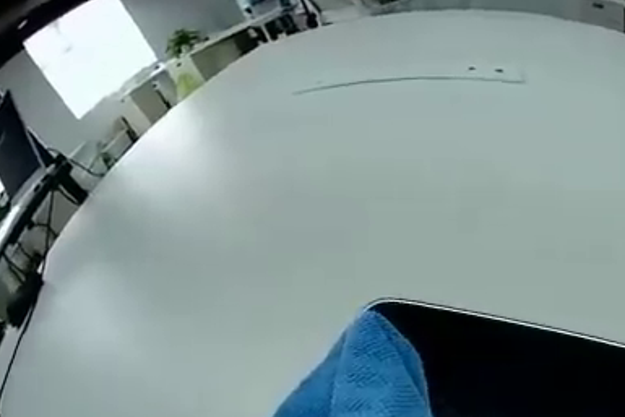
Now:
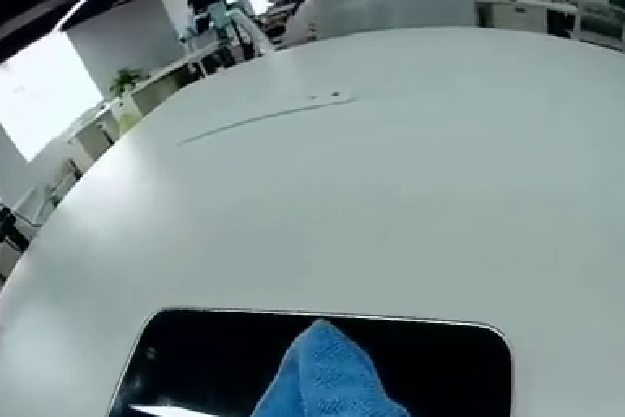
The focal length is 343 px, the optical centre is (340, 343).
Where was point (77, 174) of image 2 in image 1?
[129, 132]
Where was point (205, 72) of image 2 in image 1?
[268, 37]
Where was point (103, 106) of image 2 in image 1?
[157, 66]
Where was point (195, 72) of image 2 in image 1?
[257, 36]
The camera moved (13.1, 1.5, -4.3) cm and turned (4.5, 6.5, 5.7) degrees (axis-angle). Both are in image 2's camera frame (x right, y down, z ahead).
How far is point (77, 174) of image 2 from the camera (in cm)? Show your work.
Same point in image 1: (129, 132)
Lens distortion: too large to triangulate
Estimated depth: about 346.4 cm
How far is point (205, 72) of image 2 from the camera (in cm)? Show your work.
Same point in image 1: (268, 37)
Lens distortion: too large to triangulate
Estimated depth: about 276.2 cm
